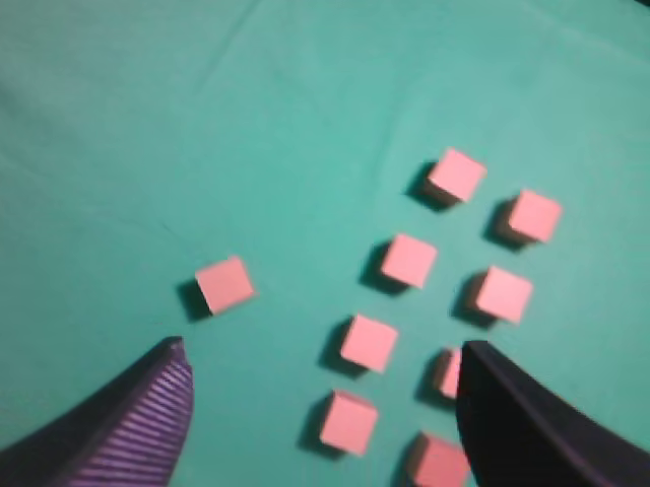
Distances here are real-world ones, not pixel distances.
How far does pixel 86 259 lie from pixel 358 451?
229 mm

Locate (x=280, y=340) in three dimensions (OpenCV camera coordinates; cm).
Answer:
(-3.3, 8.2, 35.5)

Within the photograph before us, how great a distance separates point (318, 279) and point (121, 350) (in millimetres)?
145

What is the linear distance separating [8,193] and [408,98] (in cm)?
30.8

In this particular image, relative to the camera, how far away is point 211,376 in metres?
0.350

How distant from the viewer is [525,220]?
13.97 inches

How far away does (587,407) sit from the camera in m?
0.373

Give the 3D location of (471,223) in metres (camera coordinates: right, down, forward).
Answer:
(0.109, -0.001, 0.376)

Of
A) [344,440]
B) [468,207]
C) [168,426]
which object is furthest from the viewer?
[468,207]

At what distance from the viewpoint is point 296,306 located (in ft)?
1.177

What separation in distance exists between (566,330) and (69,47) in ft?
1.431

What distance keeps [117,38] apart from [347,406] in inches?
12.70

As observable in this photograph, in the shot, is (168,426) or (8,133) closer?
(168,426)

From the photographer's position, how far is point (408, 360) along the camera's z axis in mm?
359

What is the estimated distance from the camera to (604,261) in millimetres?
393

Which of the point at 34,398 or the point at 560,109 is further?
the point at 560,109

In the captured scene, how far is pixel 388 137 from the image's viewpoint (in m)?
0.386

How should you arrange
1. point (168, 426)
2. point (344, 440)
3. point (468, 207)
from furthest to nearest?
point (468, 207)
point (344, 440)
point (168, 426)

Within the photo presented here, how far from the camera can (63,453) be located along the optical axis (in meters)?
0.071

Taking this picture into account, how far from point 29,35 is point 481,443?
1.409 ft

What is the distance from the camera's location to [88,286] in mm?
355

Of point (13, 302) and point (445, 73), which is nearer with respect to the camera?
point (13, 302)

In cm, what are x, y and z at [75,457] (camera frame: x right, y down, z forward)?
(-3.5, 3.2, 7.0)
